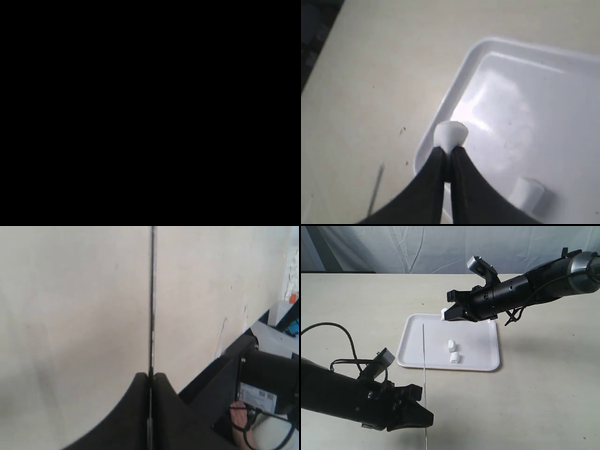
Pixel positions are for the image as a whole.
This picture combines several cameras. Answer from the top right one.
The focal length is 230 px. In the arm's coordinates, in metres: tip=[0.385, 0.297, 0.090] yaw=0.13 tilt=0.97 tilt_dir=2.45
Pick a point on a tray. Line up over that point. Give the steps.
Tray: pixel (544, 112)
Spot straight below the gripper: (533, 167)
Gap right in the image ≈ 0.013 m
Gap up in the image ≈ 0.045 m
Image right, in the arm's axes = (cos(yaw), sin(yaw)) = (cos(0.13), sin(0.13)) = (0.992, 0.130)
Image up, in the arm's axes = (-sin(yaw), cos(yaw)) = (-0.130, 0.992)
Move = gap right · image right + gap up · image up = 0.013 · (0.992, 0.130) + 0.045 · (-0.130, 0.992) = (0.007, 0.046) m
New position = tip + move = (0.385, 0.297) + (0.007, 0.046) = (0.392, 0.343) m
Length of the move = √(0.007² + 0.046²) = 0.047 m
Already lined up (within 0.02 m)? 0.047 ≥ 0.02, so no
